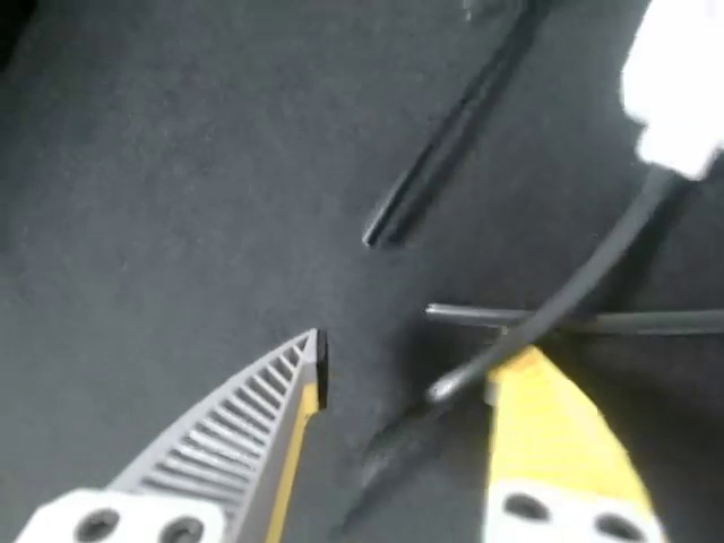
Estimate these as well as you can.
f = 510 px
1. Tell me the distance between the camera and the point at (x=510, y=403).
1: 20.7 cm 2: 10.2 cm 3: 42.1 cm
2
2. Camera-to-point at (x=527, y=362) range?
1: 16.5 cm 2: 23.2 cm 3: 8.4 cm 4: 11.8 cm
4
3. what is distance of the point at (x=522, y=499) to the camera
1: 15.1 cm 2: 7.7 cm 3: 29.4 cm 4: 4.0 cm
2
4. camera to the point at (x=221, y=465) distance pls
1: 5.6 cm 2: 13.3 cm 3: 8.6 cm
3
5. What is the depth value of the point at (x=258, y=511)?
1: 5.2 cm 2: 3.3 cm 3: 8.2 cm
3
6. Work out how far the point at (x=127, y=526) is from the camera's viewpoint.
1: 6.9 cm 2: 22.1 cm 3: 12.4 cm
1
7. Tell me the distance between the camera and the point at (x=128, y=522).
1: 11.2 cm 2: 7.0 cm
2
